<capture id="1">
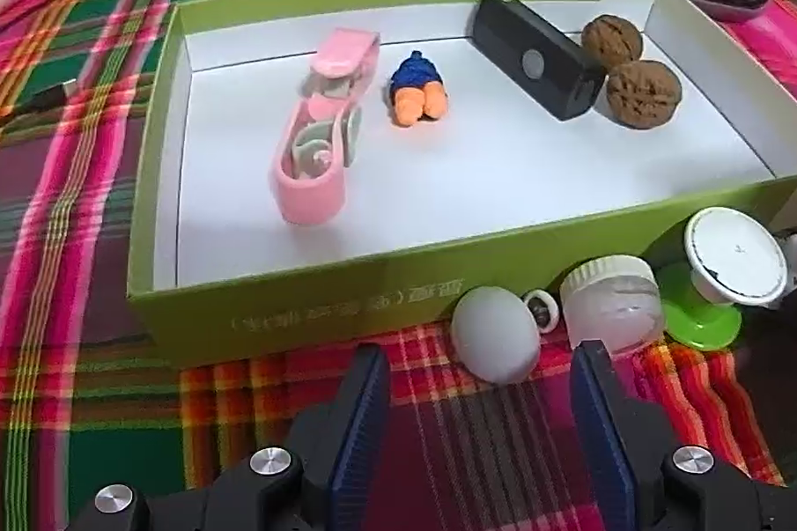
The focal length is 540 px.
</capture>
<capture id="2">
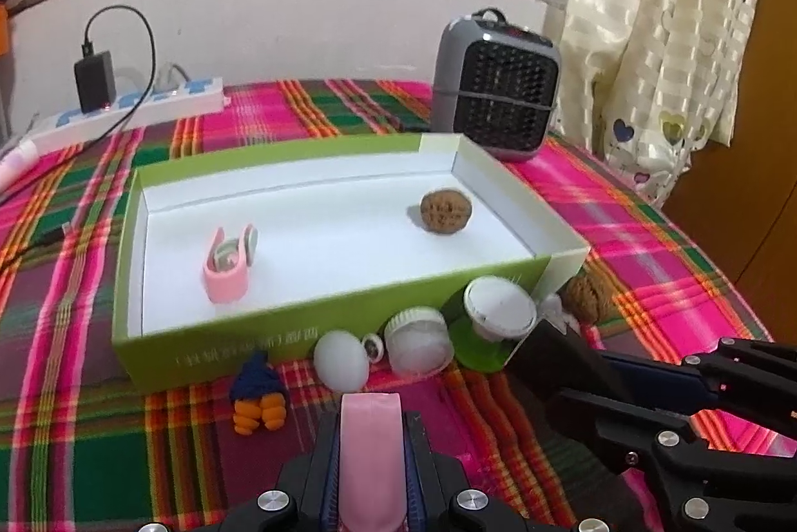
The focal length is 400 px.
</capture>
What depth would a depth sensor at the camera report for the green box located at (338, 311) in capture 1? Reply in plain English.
12.8 cm or so.

